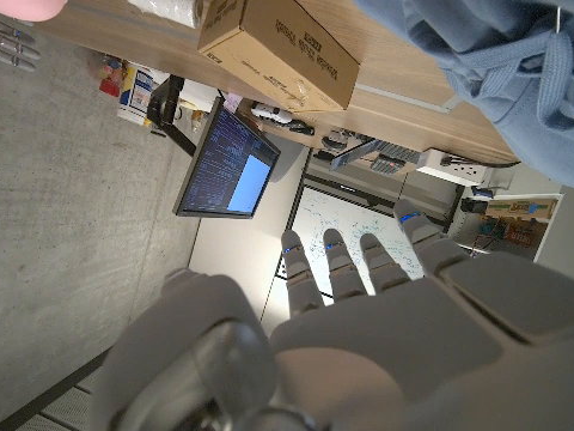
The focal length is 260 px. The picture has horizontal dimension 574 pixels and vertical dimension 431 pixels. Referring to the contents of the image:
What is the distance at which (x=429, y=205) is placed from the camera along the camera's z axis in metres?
2.178

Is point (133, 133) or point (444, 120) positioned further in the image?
point (133, 133)

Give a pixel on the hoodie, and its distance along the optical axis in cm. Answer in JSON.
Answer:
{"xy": [531, 83], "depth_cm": 20.8}

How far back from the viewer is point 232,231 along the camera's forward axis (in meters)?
2.598

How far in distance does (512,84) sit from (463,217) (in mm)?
2344

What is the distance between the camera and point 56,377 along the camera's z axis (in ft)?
4.631

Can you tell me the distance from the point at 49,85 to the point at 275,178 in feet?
4.375

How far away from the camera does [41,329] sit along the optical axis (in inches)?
48.87

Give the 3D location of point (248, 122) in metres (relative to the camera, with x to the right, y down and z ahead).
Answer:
(-0.148, -0.318, 1.009)

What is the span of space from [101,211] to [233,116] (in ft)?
3.269

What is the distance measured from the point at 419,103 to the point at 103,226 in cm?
160.3

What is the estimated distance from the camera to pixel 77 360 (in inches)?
60.07

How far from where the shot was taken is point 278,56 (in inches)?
13.72

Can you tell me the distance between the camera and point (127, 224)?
1.630 meters

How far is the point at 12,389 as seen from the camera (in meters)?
1.172

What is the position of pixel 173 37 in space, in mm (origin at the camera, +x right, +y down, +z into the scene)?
(-237, -339, 565)

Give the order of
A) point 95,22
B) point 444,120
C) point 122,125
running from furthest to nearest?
point 122,125 > point 95,22 > point 444,120

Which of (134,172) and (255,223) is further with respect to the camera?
(255,223)

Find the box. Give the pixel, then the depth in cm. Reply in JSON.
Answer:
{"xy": [281, 48], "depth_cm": 34.8}
